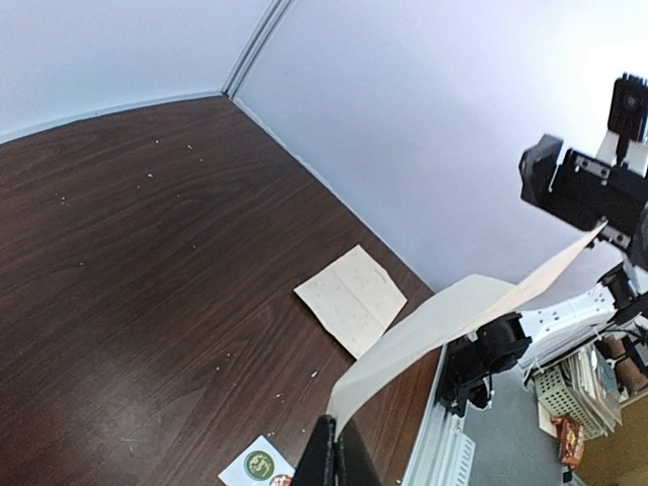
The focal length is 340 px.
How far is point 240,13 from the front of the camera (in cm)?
55.7

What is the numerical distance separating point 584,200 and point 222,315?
0.40 metres

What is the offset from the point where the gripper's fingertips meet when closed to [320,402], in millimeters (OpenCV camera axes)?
(-16, 128, 293)

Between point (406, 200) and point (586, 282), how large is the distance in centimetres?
45.4

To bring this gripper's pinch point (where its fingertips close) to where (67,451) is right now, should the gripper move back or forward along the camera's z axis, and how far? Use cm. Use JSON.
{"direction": "forward", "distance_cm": 10.3}

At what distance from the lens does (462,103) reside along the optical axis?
578 millimetres

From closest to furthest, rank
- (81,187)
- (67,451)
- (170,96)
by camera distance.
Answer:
(67,451) → (81,187) → (170,96)

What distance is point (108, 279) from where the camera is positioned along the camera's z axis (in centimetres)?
31.7

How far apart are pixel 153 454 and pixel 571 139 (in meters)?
0.78

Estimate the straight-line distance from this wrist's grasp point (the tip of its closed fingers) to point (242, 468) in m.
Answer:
0.26

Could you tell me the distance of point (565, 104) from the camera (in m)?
0.49

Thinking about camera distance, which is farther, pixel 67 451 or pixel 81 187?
pixel 81 187

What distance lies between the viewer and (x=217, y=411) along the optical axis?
30.9cm

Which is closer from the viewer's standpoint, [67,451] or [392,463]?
[67,451]

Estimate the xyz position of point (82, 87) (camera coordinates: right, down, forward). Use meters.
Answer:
(-0.391, -0.258, 0.391)

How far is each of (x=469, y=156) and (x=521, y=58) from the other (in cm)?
22.4

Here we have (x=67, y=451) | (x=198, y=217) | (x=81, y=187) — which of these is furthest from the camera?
(x=198, y=217)

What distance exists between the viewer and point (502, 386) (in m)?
0.64

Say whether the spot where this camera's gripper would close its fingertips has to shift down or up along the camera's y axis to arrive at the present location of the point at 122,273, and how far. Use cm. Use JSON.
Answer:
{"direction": "up", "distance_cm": 2.9}

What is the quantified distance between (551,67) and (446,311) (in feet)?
2.08

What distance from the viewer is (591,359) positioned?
0.65 meters

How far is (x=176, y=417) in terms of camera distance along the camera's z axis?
0.917 ft

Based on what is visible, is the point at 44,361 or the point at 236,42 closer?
the point at 44,361

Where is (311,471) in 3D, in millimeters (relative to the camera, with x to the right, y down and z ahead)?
(-5, 47, 64)

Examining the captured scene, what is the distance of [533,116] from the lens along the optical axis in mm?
530

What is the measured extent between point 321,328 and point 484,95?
1.669 feet

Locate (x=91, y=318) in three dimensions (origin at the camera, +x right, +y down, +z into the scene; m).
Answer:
(-0.244, 0.066, 0.281)
